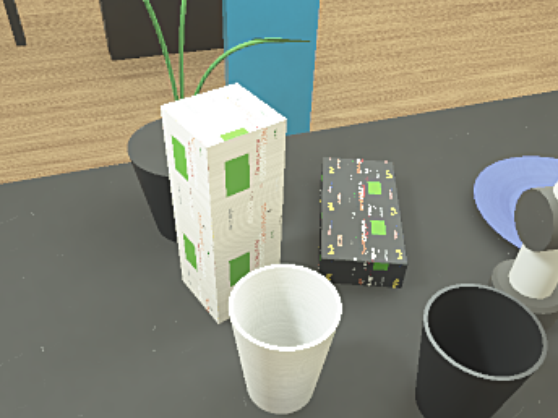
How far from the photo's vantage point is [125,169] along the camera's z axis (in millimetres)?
704

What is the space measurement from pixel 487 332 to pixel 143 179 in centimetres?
34.6

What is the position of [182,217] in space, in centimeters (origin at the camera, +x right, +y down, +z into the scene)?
(-8.5, 0.8, 48.8)

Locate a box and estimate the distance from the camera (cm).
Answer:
[224,188], 42.4 cm

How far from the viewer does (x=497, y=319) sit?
43.5 centimetres

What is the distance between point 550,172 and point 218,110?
0.490 meters

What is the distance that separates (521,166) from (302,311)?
42.2 centimetres

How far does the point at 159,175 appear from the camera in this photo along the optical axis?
52.5 cm

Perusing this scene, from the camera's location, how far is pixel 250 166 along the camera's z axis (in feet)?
1.405

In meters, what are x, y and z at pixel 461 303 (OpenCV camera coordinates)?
(0.148, 0.077, 0.438)

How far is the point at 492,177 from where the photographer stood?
2.274 feet

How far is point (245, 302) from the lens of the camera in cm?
43.0

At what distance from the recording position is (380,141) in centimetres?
77.4

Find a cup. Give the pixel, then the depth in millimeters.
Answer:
(283, 319), 463 millimeters

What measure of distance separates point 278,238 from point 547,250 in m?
0.233

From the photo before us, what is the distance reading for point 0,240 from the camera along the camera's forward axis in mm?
597
